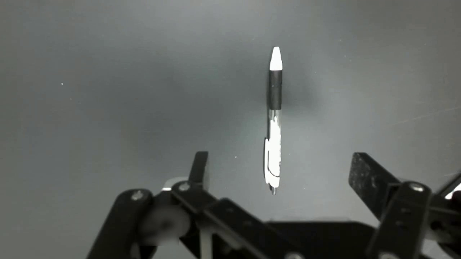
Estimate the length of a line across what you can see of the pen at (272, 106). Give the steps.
Actual size: about 14.0 cm
Opposite edges: (271, 192), (274, 47)
Apparent size = sqrt((274 - 271)^2 + (192 - 47)^2) = 145 px
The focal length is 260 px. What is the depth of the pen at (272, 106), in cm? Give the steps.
Distance = focal length * actual size / apparent size = 260 * 14.0 / 145 = 25.1 cm
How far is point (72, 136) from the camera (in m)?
0.26
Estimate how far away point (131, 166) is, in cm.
26.3
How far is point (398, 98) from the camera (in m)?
0.24
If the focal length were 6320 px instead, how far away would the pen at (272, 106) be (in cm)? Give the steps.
Distance = focal length * actual size / apparent size = 6320 * 14.0 / 145 = 610.2 cm
